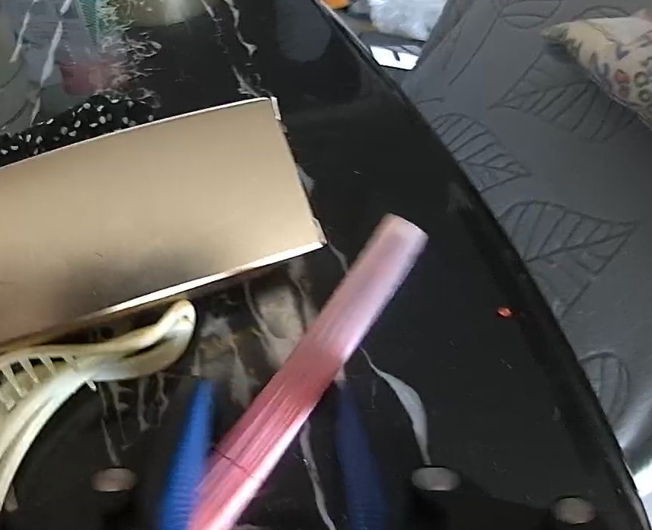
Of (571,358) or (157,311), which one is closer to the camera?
(157,311)

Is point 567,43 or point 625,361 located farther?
point 625,361

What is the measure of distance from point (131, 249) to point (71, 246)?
15 millimetres

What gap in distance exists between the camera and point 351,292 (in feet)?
0.437

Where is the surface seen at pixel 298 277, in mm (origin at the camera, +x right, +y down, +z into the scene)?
(-9, 4, 152)

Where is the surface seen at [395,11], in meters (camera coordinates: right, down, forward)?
(0.274, -0.924, 1.531)

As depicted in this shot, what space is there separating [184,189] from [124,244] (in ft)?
0.065

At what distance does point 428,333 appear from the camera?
5.67 inches

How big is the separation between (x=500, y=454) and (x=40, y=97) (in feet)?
0.851

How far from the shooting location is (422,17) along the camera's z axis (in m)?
1.505

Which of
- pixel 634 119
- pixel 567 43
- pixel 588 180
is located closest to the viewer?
pixel 567 43

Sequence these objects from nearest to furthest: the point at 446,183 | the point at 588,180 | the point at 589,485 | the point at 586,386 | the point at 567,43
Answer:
the point at 589,485 → the point at 586,386 → the point at 446,183 → the point at 567,43 → the point at 588,180

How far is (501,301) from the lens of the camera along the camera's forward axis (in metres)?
0.153

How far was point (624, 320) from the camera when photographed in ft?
0.836

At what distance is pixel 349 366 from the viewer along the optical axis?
0.136m

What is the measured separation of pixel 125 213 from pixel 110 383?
0.179ft

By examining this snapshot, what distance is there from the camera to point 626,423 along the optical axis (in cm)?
24.9

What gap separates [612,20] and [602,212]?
0.405 ft

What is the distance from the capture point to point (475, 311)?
15.0 cm

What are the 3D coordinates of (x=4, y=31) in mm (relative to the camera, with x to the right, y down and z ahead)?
(-228, -172, 249)

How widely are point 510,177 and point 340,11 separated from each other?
5.506ft

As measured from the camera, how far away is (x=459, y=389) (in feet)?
0.441

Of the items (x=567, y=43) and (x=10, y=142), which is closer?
(x=10, y=142)
